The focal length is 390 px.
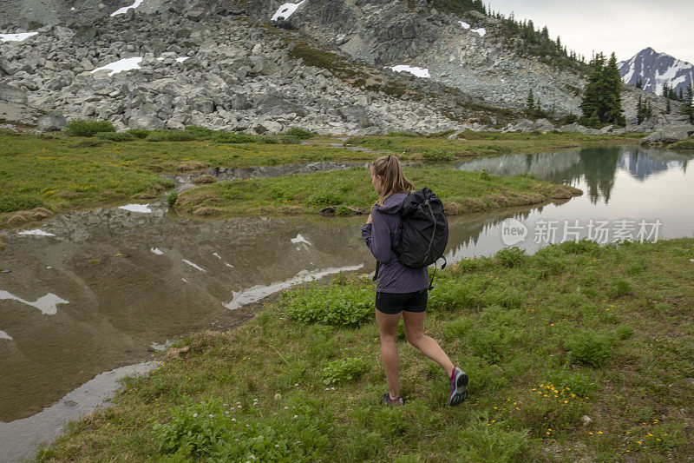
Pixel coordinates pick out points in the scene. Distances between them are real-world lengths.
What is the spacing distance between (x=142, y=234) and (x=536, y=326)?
17.1 meters

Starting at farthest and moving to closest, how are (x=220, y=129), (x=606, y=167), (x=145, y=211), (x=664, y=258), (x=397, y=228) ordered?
(x=220, y=129), (x=606, y=167), (x=145, y=211), (x=664, y=258), (x=397, y=228)

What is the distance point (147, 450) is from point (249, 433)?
1496 millimetres

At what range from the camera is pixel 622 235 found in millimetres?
15008

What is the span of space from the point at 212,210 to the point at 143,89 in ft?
213

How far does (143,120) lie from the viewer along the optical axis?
65062 millimetres

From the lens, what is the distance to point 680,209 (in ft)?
62.7

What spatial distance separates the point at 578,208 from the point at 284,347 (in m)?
18.9

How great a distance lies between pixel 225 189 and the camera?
961 inches

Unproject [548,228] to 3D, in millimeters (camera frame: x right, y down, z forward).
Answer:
(8820, -152, 17234)

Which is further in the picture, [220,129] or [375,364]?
[220,129]

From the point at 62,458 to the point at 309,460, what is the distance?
11.4 feet

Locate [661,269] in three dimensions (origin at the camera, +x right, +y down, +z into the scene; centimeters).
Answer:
(736, 89, 923)

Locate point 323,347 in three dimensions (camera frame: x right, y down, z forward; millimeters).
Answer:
(-446, 2157, 7367)

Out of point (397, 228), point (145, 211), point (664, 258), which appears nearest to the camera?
point (397, 228)

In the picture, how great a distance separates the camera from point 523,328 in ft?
22.8

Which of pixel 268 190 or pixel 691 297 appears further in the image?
pixel 268 190

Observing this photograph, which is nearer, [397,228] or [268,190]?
[397,228]

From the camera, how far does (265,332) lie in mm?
8539

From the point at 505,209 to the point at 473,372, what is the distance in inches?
703

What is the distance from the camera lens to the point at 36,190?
25500mm

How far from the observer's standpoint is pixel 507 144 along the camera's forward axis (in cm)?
5809

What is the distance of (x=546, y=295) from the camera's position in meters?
8.45
